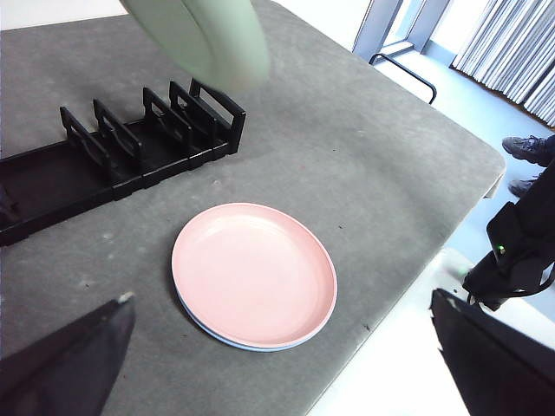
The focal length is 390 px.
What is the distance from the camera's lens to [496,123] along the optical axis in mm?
2873

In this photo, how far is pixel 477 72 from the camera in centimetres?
322.5

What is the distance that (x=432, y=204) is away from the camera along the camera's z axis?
0.705 metres

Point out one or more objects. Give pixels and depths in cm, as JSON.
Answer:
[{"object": "table", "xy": [373, 156], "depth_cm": 75.3}]

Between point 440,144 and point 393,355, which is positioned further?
point 440,144

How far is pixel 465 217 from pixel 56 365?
2.372 ft

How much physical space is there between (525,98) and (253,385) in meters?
3.473

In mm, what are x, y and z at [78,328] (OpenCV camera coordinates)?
(-51, 30, 98)

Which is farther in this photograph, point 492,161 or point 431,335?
point 492,161

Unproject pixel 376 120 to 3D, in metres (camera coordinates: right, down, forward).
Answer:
(0.199, -0.191, 0.847)

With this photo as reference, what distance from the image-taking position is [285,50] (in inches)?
37.29

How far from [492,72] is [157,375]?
11.570ft

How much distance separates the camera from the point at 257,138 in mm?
691

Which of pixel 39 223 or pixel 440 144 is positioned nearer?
pixel 39 223

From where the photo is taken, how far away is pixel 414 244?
62.2 centimetres

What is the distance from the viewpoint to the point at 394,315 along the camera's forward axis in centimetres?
52.4

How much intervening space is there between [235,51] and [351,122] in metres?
0.531

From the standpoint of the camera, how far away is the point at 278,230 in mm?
544
